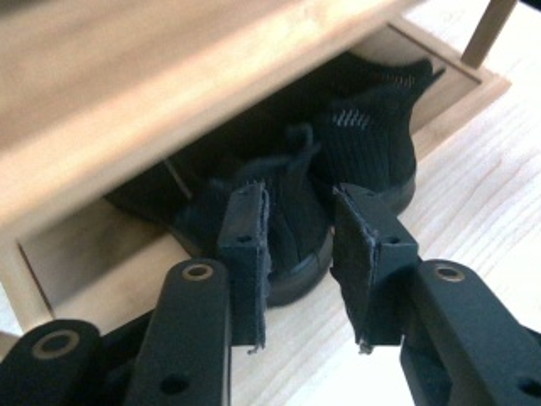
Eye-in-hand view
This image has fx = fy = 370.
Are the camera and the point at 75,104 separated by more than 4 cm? yes
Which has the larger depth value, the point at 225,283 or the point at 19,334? the point at 19,334
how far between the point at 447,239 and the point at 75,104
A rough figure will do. 27 cm
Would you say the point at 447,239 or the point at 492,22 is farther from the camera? the point at 492,22
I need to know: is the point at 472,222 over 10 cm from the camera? yes
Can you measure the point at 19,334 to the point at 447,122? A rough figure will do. 39 cm
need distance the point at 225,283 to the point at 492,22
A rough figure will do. 40 cm
